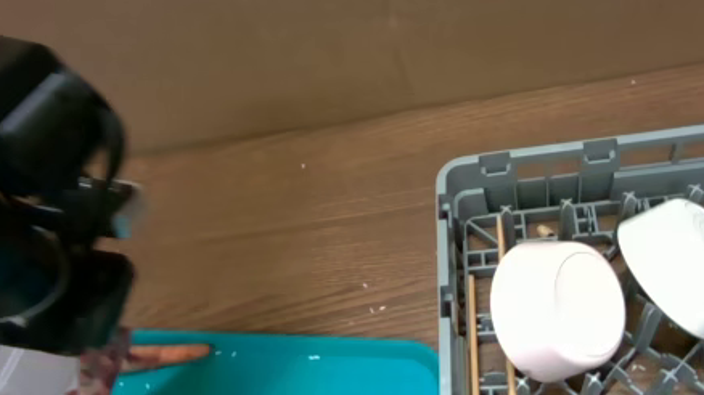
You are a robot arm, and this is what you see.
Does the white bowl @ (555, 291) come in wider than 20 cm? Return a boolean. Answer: False
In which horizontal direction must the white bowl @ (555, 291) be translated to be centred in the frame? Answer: left
